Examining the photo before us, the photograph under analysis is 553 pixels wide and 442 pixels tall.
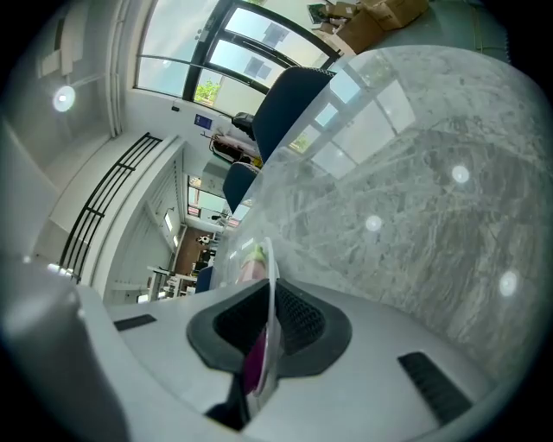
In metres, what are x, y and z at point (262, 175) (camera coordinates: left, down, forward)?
(0.041, -0.131, 0.387)

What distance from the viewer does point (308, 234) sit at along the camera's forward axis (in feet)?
0.464

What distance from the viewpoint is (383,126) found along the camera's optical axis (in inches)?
3.44

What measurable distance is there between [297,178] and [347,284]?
161 millimetres

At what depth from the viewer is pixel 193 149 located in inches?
127.60

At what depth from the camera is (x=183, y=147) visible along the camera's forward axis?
3067 mm

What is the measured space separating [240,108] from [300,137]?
141.03 inches

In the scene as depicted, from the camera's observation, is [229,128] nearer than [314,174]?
No

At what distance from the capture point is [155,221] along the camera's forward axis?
3006mm

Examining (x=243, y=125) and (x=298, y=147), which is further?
(x=243, y=125)

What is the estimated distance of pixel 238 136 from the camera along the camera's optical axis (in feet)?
9.794

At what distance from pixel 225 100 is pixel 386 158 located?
12.663ft

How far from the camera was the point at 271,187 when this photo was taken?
284 mm

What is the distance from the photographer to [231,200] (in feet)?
2.519

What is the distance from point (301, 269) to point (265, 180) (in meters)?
0.266

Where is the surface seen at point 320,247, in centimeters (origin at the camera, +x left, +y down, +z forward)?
(-4.4, 2.8, 12.1)

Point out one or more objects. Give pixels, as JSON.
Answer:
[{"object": "purple eggplant", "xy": [253, 362]}]

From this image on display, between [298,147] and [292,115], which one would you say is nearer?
[298,147]
